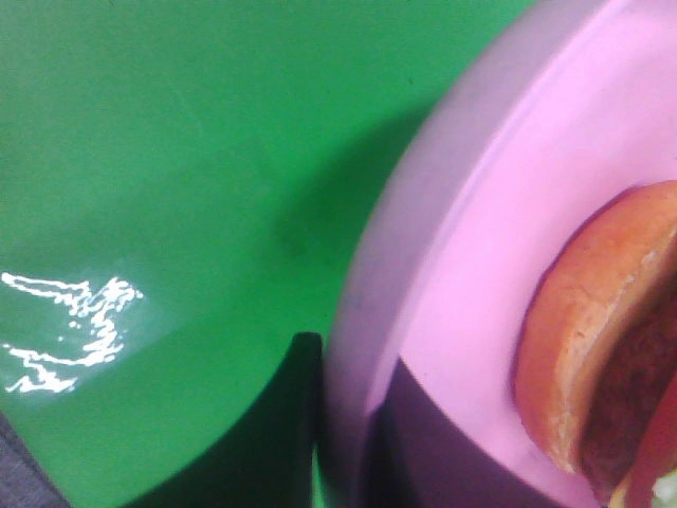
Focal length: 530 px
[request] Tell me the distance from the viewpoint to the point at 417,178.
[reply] Approx. 8.0 centimeters.
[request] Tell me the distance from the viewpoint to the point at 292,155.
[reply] Approx. 23.0 centimeters.
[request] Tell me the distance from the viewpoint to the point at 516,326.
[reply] Approx. 15.3 centimeters.
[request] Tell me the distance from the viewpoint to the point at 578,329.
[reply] Approx. 13.8 centimeters.
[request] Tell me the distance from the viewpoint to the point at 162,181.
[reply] Approx. 20.6 centimeters.
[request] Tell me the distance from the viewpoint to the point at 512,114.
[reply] Approx. 7.0 centimeters.
